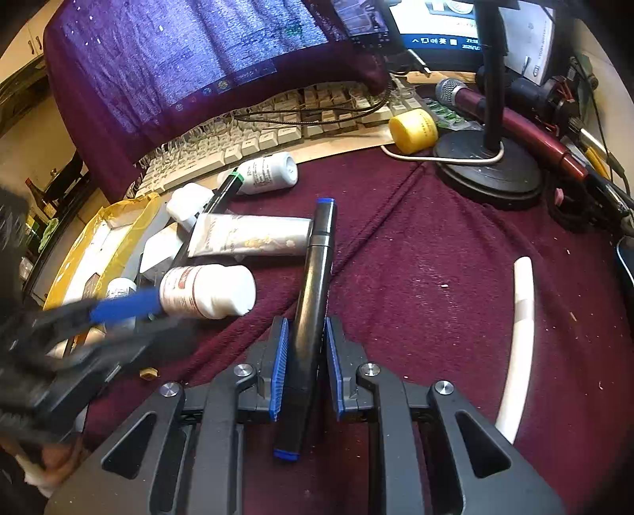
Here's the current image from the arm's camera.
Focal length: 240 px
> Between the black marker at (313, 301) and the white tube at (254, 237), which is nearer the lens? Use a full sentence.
In the depth comparison of the white tube at (254, 237) and the black marker at (313, 301), the closer one is the black marker.
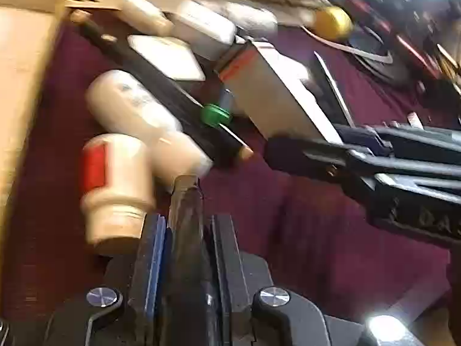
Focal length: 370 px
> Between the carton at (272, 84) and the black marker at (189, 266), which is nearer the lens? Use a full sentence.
In the depth comparison of the black marker at (189, 266) and the carton at (272, 84), the closer one is the black marker.
